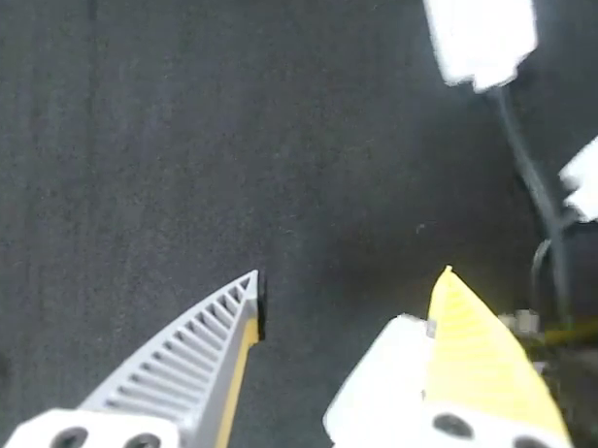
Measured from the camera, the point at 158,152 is 181 mm away.
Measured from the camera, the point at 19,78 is 186 mm away.
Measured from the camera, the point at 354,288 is 173 mm away.
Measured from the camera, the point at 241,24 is 187 mm away.
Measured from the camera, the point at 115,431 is 71 mm away.
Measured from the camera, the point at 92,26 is 188 mm away.
